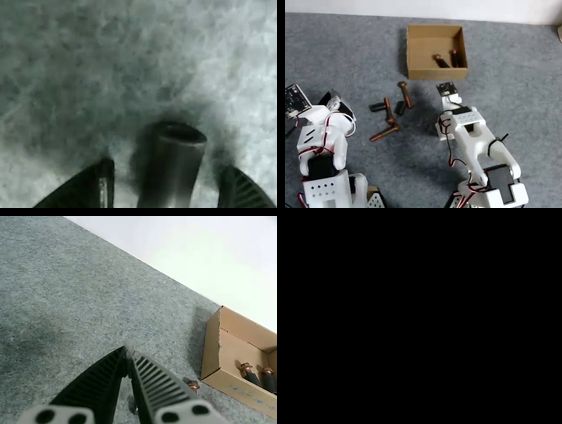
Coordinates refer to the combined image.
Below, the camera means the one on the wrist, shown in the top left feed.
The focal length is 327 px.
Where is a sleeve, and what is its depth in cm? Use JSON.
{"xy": [169, 177], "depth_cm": 10.1}
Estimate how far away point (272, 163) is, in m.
0.11
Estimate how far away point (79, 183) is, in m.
0.10
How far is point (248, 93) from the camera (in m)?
0.10
